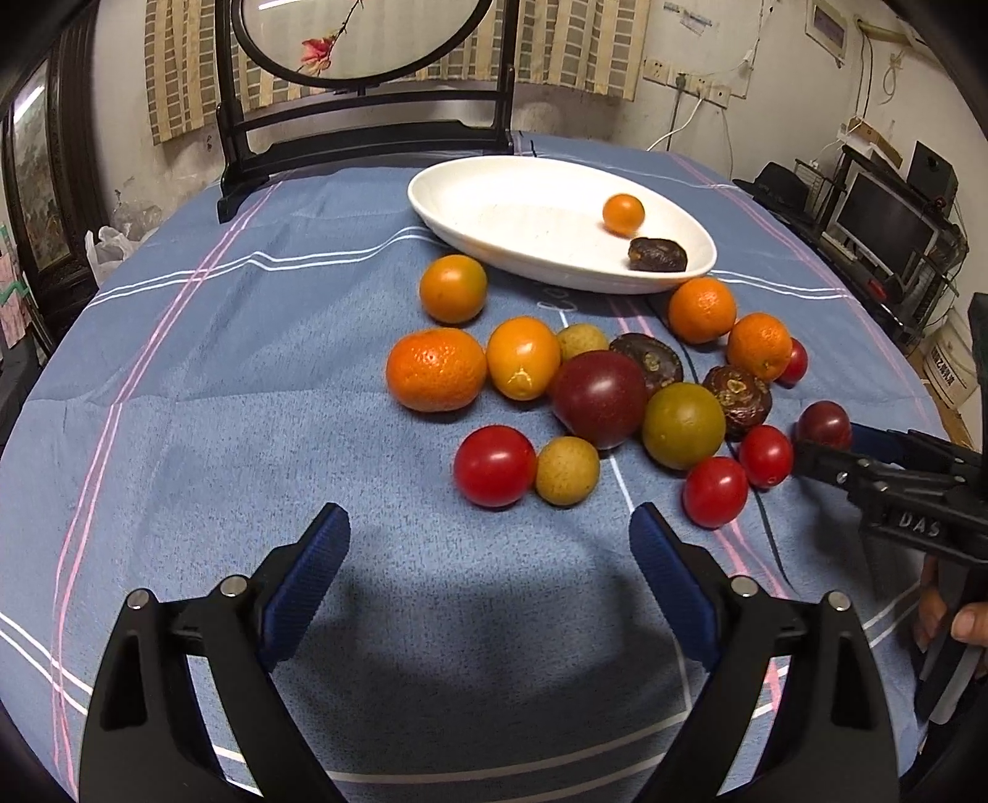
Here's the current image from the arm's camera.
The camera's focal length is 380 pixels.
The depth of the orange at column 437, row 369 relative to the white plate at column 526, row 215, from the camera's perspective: closer.
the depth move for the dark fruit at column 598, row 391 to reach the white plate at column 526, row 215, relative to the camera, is farther
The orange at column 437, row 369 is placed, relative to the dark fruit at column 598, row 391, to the left in this shot.
